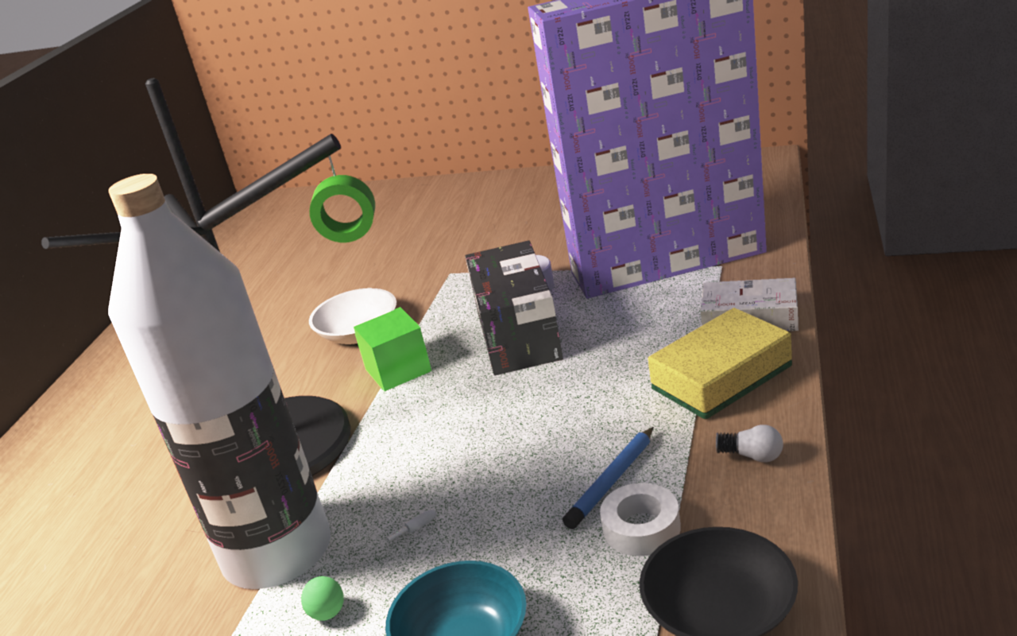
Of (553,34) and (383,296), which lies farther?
(383,296)

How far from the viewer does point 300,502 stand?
0.753 meters

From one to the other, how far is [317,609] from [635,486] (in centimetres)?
24.4

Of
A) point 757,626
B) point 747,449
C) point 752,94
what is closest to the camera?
point 757,626

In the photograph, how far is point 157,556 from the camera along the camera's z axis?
0.819 metres

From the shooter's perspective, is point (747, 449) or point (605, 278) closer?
point (747, 449)

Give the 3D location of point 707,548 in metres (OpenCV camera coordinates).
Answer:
(0.136, 0.158, 0.702)

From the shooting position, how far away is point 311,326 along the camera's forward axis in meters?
1.044

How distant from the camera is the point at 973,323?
6.768ft

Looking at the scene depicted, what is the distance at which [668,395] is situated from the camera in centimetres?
87.1

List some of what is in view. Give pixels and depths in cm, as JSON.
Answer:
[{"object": "box", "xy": [753, 300], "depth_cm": 93.5}]

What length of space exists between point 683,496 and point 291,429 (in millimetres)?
295

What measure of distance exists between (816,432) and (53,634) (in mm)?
600

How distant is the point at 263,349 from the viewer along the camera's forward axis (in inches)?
27.91

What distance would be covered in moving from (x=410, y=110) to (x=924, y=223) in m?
1.401

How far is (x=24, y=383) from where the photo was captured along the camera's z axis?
1.049 m

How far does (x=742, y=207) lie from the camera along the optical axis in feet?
3.371

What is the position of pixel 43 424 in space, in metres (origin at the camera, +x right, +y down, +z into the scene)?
(-0.464, 0.106, 1.023)
